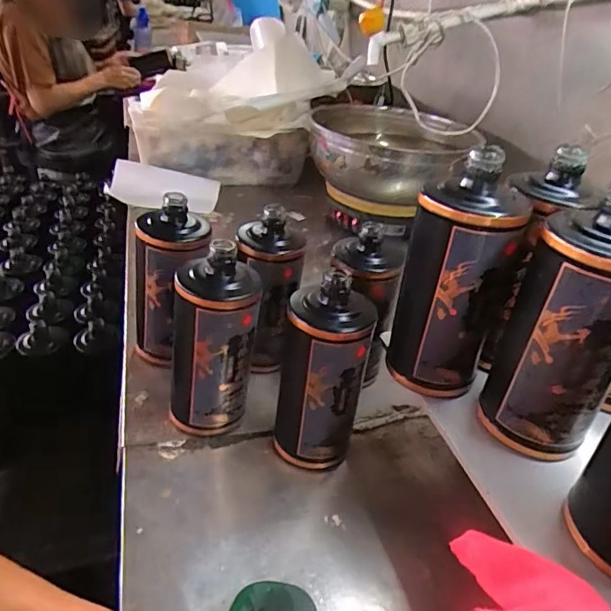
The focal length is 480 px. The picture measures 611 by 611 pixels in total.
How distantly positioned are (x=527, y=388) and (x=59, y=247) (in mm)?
1039

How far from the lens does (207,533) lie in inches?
16.05

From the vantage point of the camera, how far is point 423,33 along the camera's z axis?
79.8 cm

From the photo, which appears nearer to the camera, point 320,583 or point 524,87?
point 320,583

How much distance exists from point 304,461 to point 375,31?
26.40 inches

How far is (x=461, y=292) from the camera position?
0.356 metres

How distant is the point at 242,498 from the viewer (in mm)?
442

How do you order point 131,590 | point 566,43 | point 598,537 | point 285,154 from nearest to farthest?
1. point 598,537
2. point 131,590
3. point 566,43
4. point 285,154

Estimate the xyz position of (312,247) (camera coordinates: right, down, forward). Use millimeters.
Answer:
(13, -106, 883)

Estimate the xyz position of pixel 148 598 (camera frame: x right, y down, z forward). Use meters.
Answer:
(-0.117, 0.218, 0.361)

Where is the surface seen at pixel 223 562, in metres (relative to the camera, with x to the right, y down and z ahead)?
(-0.066, 0.205, 0.386)

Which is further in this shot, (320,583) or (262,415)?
(262,415)

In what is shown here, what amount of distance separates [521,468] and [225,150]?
0.863 meters

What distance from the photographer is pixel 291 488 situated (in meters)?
0.460

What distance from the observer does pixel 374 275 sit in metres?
0.513

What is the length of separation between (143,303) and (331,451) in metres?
0.267

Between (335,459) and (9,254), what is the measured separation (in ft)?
3.004

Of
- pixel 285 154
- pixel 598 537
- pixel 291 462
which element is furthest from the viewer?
pixel 285 154

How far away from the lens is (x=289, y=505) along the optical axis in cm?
44.3

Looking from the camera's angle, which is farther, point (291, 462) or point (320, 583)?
point (291, 462)

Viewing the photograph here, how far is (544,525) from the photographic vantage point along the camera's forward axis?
0.326 meters

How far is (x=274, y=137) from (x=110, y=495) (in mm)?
747

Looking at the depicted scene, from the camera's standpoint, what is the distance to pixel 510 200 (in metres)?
0.340
